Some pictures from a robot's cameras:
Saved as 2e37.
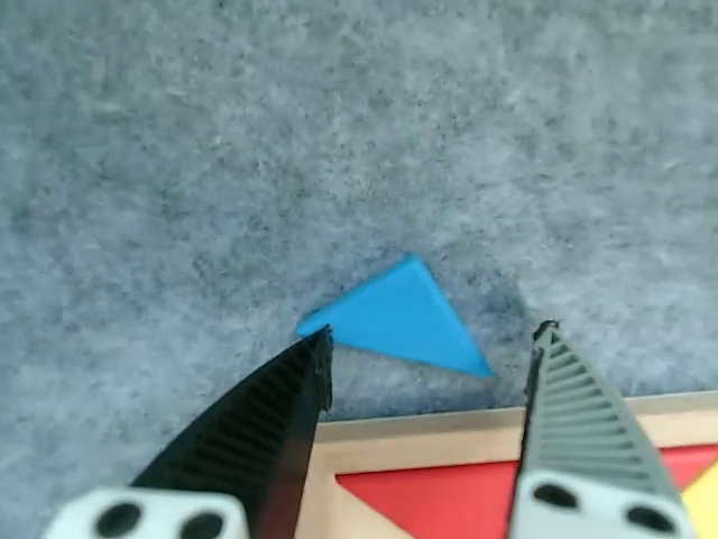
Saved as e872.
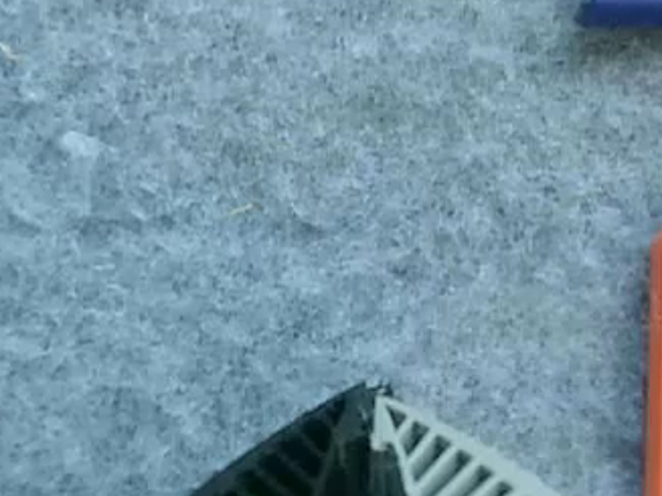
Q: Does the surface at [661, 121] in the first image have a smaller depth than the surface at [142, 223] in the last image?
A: yes
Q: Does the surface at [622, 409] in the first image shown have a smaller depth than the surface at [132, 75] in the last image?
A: yes
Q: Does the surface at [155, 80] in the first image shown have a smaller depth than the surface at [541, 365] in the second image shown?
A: yes
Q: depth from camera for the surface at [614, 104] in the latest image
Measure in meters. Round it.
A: 0.14 meters
